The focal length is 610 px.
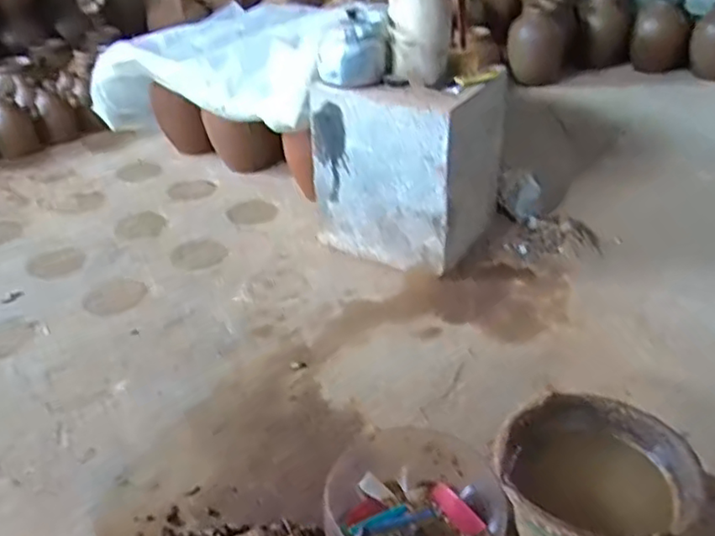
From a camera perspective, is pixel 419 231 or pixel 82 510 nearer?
pixel 82 510

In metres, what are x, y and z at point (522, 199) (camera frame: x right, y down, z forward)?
(0.456, -0.189, 1.724)

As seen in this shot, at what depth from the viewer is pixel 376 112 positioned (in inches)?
54.02

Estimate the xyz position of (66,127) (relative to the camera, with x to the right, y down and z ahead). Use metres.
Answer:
(-1.051, -0.509, 2.173)

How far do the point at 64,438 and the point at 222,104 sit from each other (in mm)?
969

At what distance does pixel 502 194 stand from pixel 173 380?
3.266ft

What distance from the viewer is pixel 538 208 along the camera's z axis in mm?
1681

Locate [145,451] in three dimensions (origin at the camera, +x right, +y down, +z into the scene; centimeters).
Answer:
(-36.0, 31.3, 101.0)

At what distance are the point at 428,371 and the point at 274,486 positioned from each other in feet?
1.354

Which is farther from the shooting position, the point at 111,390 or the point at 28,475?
the point at 111,390

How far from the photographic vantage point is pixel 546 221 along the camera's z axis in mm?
1640

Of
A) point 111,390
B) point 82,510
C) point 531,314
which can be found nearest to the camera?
point 82,510

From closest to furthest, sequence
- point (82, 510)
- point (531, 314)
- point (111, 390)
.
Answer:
point (82, 510) → point (111, 390) → point (531, 314)

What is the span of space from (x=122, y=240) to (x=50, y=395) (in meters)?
0.612

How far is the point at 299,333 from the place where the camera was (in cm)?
131.7

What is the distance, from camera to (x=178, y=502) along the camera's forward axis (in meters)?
0.934

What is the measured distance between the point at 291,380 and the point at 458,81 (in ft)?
2.568

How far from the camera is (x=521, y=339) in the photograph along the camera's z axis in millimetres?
1290

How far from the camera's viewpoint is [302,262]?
1568mm

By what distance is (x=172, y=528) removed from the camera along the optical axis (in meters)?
0.896

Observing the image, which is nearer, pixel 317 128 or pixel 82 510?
pixel 82 510

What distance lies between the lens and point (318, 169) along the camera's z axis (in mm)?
1499

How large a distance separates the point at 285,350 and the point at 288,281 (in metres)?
0.243
